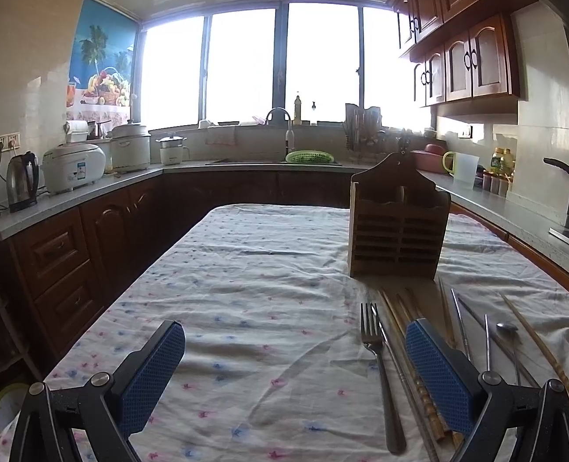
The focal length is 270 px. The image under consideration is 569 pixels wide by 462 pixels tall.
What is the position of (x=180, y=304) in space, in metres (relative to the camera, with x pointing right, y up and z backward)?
(-0.134, -0.092, -0.319)

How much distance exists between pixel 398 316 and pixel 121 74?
2582 millimetres

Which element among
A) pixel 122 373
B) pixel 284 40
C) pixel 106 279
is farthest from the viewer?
pixel 284 40

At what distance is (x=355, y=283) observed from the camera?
1.220ft

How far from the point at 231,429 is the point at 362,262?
0.968 feet

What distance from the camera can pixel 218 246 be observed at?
0.496 m

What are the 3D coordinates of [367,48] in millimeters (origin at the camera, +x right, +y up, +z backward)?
(668, 1535, -1802)

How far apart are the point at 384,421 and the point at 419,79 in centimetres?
212.2

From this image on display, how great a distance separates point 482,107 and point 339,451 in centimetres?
167.2

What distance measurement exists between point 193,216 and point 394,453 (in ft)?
5.262

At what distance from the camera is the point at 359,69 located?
186.2 centimetres

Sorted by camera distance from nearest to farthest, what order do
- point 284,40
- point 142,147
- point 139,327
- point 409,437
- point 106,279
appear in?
point 409,437 < point 139,327 < point 106,279 < point 142,147 < point 284,40

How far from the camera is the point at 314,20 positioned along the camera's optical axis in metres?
1.760

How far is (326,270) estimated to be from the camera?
1.345 ft

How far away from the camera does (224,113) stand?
2.086m

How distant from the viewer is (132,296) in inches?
12.90

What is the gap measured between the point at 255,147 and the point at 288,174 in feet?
2.007

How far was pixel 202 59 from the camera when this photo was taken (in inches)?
75.50

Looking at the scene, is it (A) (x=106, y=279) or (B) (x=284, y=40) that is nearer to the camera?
(A) (x=106, y=279)

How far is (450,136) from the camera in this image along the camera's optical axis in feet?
5.631

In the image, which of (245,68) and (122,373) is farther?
(245,68)

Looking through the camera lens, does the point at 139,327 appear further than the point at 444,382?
Yes

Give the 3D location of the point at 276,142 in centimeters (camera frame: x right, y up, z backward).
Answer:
(-6.4, 64.7, -191.3)
